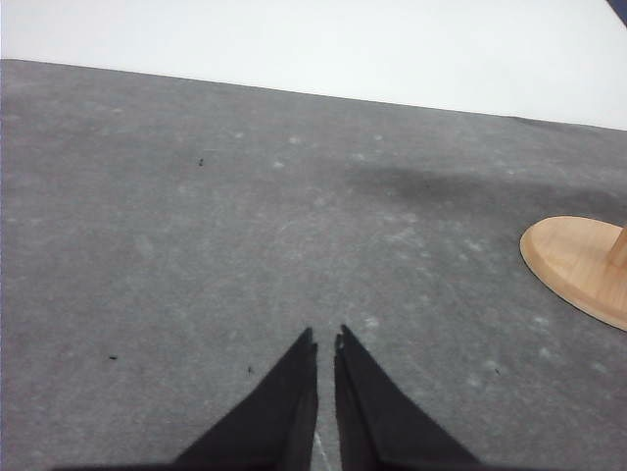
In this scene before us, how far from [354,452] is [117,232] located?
0.990 ft

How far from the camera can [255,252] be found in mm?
339

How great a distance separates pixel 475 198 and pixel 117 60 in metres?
0.551

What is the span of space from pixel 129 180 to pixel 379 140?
1.018 feet

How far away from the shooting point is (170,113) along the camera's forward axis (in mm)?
554

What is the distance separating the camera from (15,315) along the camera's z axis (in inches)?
10.14

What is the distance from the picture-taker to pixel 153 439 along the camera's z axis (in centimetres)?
20.9

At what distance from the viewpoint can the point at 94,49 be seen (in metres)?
0.653

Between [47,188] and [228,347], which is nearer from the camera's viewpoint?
[228,347]

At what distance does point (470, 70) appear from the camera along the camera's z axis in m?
0.706

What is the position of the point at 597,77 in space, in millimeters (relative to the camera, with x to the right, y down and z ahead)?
(439, -256, 724)

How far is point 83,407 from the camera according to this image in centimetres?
21.7

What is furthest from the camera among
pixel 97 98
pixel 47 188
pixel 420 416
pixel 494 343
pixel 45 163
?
pixel 97 98

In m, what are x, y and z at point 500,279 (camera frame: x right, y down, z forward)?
(0.138, 0.035, 0.355)

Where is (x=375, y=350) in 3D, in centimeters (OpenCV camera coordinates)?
(3.0, 7.1, 27.4)

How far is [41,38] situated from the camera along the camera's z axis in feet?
2.098

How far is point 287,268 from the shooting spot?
0.330 m

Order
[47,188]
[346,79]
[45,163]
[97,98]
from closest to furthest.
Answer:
[47,188] → [45,163] → [97,98] → [346,79]

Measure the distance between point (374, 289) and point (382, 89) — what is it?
1.575 ft

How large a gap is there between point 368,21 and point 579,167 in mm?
358

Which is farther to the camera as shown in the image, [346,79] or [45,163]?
[346,79]

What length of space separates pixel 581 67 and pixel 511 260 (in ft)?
1.666

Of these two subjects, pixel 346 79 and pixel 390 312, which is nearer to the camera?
pixel 390 312
